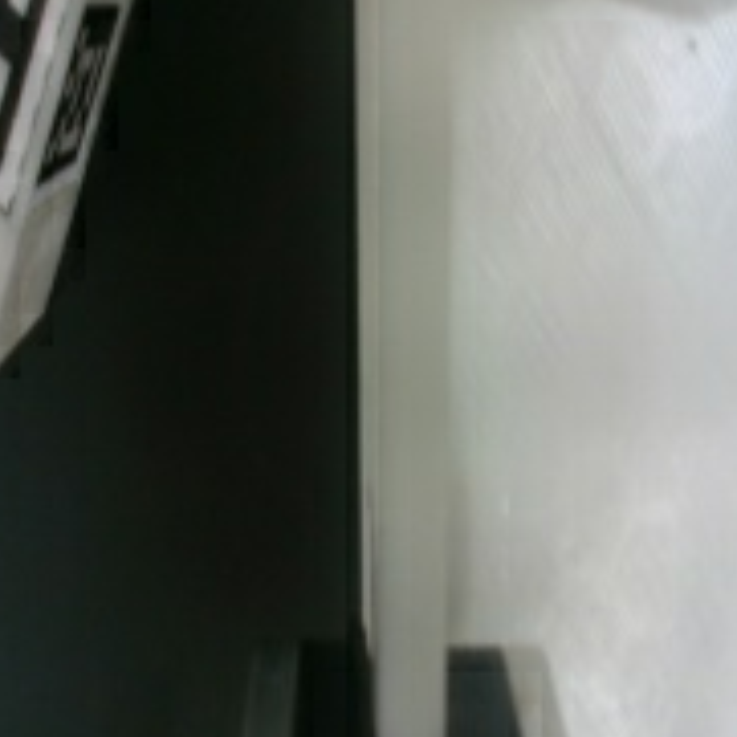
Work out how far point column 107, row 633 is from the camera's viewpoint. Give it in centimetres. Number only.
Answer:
15.0
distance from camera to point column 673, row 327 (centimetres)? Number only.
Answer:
13.3
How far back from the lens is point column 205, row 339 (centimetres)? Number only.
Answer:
14.1
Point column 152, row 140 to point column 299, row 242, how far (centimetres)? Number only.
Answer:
3.3
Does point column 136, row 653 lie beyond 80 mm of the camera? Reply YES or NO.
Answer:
YES
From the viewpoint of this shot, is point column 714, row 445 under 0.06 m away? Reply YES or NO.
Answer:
NO
